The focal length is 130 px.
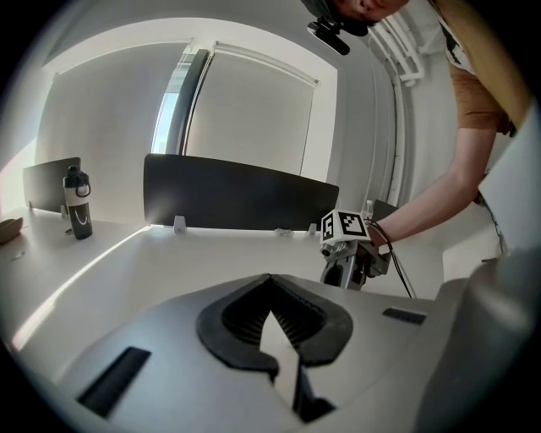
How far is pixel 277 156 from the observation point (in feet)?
2.410

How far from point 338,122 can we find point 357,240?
28.18 inches

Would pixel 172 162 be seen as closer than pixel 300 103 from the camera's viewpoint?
Yes

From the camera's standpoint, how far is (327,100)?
1.937 feet

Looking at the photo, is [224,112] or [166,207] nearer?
[166,207]

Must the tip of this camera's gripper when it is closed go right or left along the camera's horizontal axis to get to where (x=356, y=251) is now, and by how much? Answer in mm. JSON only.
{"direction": "right", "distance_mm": 140}

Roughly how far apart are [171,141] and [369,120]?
1.358 metres

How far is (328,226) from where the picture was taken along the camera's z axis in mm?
259

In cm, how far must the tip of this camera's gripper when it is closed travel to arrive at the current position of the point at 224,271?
22.1

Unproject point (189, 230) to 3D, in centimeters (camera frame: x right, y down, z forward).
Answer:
(-29.3, 5.8, 41.5)

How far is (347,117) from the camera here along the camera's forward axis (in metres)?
0.626

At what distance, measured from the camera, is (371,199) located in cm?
95.8

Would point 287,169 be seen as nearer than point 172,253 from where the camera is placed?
No

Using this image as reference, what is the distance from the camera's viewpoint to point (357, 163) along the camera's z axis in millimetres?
760

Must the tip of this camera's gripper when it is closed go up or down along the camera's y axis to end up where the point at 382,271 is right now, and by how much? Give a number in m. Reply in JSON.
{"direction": "down", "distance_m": 0.059}

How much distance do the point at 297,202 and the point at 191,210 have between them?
405 millimetres

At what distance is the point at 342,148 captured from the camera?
0.666m

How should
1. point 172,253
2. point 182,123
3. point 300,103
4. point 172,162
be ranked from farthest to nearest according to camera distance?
point 300,103, point 182,123, point 172,162, point 172,253

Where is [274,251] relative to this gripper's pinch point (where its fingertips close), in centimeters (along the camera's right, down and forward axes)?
(0.4, 6.9, 30.0)

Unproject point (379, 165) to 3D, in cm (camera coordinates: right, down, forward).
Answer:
(98.1, -44.2, 90.0)

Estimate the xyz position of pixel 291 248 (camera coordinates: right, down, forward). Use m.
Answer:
(0.074, 0.123, 0.452)

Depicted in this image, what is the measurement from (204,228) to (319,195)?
1.649 feet

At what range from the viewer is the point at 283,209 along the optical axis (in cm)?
51.0

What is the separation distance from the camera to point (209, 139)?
1.869ft

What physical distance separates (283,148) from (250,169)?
427 mm

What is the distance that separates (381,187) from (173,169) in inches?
61.00

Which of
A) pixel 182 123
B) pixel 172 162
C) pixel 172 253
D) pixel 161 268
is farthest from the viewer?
pixel 182 123
